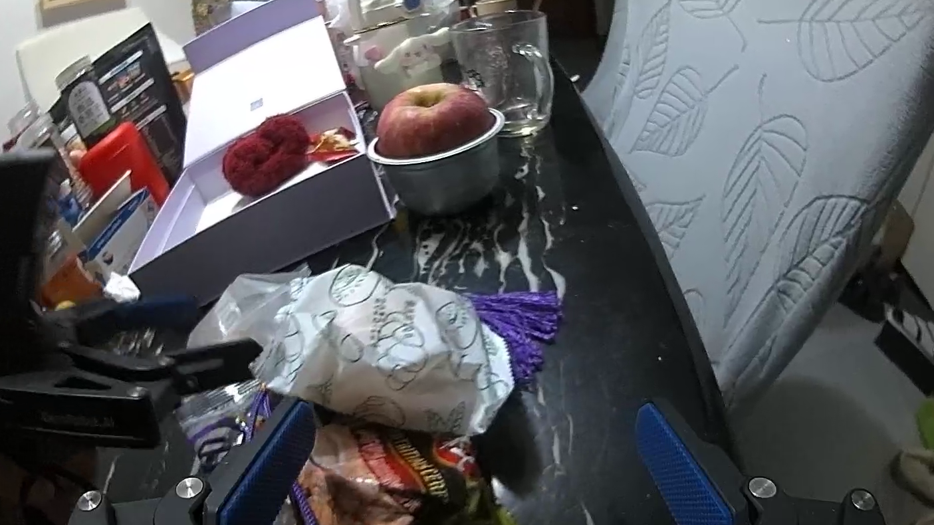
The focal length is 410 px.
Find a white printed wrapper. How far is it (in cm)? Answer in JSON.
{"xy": [391, 359], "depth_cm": 12.8}
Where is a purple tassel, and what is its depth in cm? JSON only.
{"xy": [524, 319], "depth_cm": 20.7}
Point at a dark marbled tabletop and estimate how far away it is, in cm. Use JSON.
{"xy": [604, 333], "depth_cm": 19.3}
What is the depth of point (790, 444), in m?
0.705
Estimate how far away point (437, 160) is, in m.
0.237
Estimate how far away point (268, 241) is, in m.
0.273
